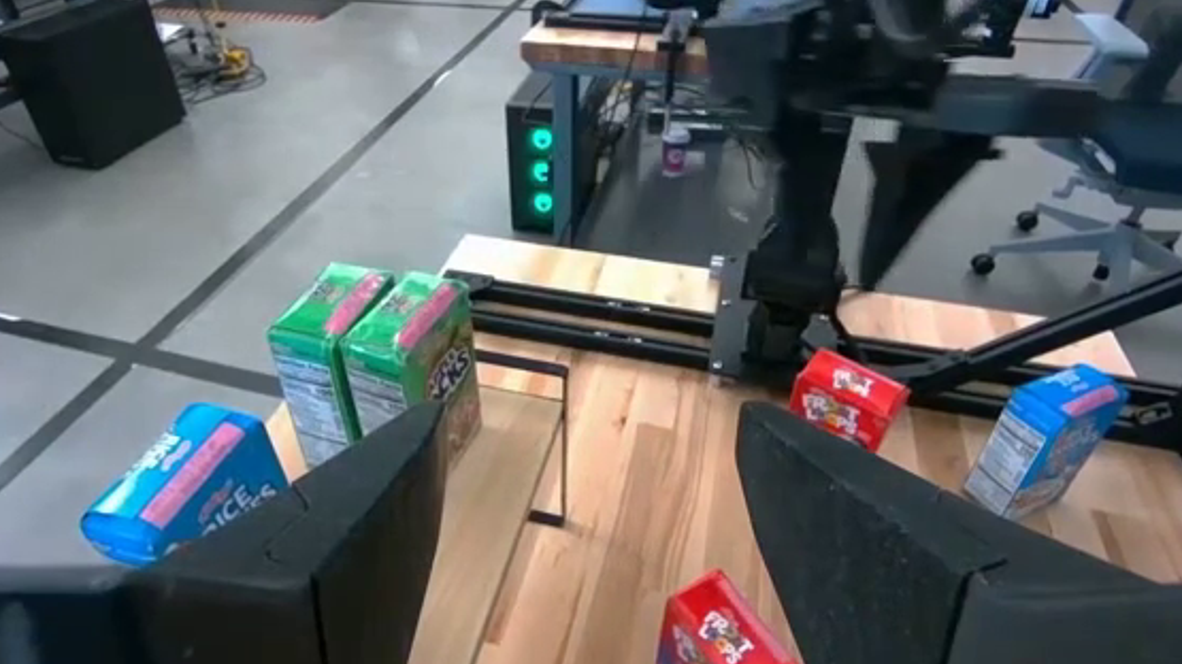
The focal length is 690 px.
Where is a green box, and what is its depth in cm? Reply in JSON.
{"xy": [309, 330], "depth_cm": 37.0}
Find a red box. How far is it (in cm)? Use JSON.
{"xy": [848, 401], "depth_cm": 53.0}
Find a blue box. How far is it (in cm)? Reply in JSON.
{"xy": [205, 475], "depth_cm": 29.5}
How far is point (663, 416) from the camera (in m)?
0.682
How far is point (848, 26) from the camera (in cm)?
30.3
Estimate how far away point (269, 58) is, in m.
4.144
